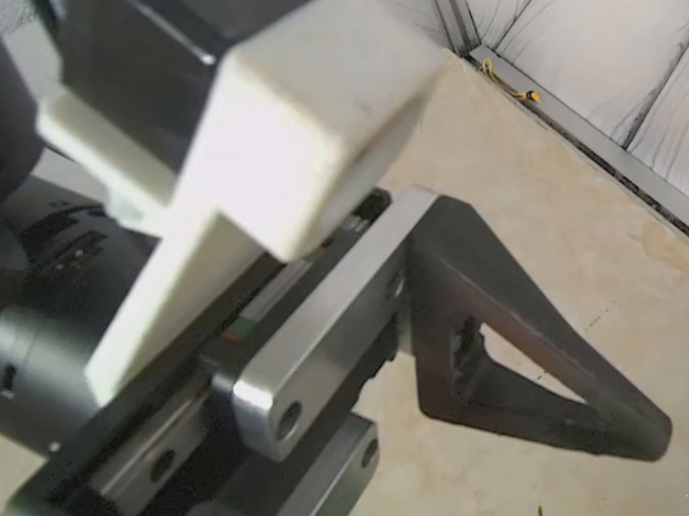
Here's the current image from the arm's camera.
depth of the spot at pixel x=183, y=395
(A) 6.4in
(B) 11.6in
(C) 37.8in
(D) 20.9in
A

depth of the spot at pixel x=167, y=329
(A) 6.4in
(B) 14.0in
A

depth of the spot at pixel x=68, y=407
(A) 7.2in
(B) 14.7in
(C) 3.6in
A

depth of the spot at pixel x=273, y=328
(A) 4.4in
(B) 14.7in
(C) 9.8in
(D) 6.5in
D

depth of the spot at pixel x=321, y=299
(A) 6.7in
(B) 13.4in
A

